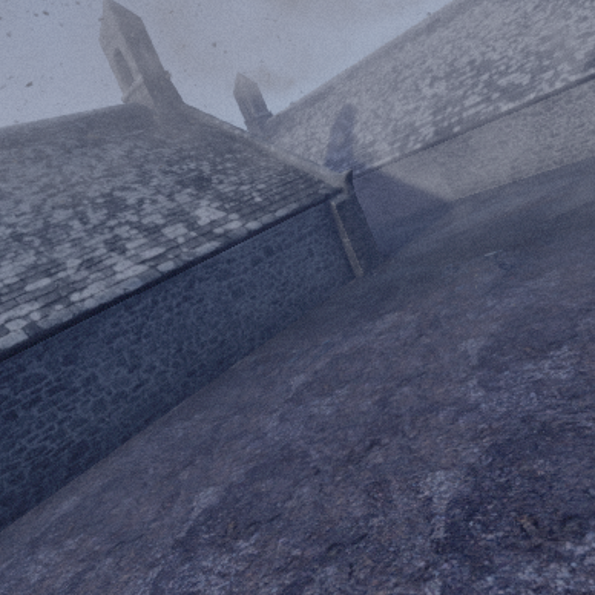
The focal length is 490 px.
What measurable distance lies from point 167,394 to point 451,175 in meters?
17.4

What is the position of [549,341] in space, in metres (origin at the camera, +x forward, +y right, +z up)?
(7.19, 3.55, -0.60)

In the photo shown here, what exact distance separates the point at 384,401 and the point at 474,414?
1.55 m

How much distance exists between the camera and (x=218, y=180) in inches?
598

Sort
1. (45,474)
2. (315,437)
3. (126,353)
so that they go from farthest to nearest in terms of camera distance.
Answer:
(126,353), (45,474), (315,437)

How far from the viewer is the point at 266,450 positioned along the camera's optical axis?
754 cm

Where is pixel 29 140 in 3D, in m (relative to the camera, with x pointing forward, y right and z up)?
(15.15, -8.65, 5.08)

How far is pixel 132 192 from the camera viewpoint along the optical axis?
13749mm

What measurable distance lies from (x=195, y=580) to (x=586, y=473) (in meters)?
4.06

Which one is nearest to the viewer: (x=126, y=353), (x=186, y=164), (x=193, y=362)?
(x=126, y=353)

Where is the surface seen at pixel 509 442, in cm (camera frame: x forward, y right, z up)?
(548, 226, -154)

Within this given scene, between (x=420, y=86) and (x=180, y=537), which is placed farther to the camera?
(x=420, y=86)

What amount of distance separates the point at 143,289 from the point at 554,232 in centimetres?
977

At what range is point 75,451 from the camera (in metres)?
9.70

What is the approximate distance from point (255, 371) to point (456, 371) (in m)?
5.12

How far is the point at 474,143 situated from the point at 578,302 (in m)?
15.7

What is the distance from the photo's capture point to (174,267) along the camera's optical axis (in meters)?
11.5

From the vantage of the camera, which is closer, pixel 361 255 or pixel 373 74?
pixel 361 255

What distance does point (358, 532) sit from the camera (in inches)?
201

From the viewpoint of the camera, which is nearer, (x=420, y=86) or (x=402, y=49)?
(x=420, y=86)

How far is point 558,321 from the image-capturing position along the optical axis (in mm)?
7648

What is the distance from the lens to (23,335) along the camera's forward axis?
921 centimetres

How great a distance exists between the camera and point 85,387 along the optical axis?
393 inches
